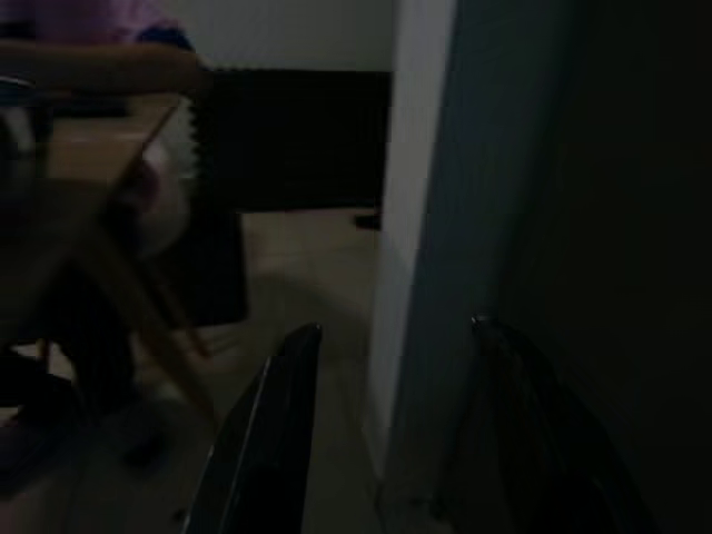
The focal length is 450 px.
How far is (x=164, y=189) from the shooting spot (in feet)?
2.873

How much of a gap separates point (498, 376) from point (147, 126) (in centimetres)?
48.9

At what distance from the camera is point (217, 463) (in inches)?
2.66

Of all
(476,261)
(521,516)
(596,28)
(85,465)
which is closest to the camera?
(521,516)

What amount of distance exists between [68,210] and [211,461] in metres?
0.305

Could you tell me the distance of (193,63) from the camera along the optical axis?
629mm

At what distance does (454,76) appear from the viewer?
1.419 feet

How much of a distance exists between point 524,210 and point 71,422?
94.9cm

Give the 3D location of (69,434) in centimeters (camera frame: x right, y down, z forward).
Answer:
(-57.1, 34.6, 90.5)

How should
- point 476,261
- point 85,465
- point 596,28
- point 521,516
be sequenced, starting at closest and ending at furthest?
point 521,516
point 596,28
point 476,261
point 85,465

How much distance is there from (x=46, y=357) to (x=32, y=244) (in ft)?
2.471

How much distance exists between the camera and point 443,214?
1.695ft

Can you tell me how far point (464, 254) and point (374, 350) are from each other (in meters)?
0.293

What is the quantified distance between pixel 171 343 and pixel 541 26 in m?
0.668

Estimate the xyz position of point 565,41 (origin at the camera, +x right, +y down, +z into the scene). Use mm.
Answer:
(210, -218, 438)

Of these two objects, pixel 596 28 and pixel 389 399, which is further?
pixel 389 399

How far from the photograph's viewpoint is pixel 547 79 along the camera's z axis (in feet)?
1.493

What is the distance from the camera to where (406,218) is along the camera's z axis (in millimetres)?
553

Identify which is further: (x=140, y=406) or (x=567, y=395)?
(x=140, y=406)

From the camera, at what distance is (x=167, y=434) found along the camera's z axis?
91.9cm

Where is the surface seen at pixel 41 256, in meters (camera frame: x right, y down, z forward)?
(-0.183, -0.004, 0.264)

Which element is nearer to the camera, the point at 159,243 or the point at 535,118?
the point at 535,118

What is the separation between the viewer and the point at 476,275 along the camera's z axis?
0.578 m
